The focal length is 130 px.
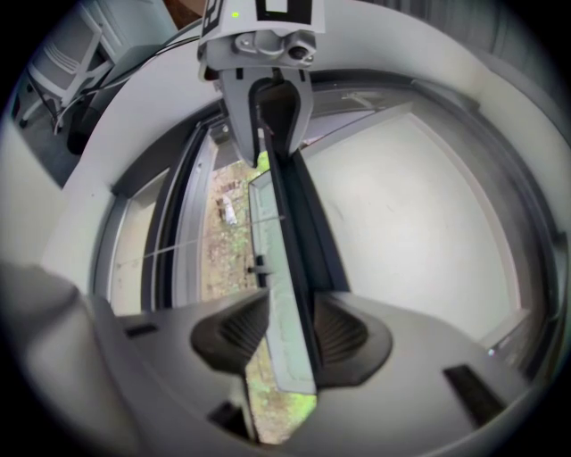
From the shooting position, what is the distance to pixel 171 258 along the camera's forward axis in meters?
0.163

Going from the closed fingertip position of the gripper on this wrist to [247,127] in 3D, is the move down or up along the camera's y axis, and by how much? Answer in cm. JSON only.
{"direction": "up", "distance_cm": 14.7}

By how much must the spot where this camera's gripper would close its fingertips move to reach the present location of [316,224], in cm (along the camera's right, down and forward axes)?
(3.3, -5.3, 2.1)

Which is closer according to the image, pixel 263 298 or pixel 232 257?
pixel 263 298

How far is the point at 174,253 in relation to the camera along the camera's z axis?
0.552 ft

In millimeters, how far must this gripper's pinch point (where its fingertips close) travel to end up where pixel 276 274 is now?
346

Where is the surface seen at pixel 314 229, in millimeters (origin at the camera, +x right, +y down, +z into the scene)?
(25, 5, 126)

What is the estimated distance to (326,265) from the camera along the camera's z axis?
0.375 ft

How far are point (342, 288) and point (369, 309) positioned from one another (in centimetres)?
4.4

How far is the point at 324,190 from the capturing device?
0.438 meters

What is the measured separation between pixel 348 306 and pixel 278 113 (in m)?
0.207

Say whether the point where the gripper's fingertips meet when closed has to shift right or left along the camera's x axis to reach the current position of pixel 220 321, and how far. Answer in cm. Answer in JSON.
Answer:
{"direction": "left", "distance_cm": 2.8}

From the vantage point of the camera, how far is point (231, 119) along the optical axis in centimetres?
9.8

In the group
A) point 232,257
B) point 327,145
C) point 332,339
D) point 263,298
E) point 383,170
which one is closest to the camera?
point 332,339

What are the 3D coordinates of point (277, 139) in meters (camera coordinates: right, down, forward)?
(-0.014, -0.110, 0.157)

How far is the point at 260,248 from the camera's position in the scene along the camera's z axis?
474 mm

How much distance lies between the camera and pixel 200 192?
31.1 cm

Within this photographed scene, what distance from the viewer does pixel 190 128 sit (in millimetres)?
334

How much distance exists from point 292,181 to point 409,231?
341 mm

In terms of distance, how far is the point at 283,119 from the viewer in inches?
5.54

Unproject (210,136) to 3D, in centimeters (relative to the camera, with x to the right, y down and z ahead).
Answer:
(-26.1, -29.4, 36.0)

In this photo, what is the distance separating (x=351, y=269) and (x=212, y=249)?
162.0cm

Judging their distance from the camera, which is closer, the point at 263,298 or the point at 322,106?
the point at 263,298

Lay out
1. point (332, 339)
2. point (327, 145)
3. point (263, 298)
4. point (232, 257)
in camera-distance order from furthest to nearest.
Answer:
point (232, 257) > point (327, 145) > point (263, 298) > point (332, 339)

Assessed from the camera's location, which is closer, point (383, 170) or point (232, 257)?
point (383, 170)

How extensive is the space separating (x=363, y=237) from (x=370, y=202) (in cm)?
10.8

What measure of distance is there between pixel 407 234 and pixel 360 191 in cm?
17.9
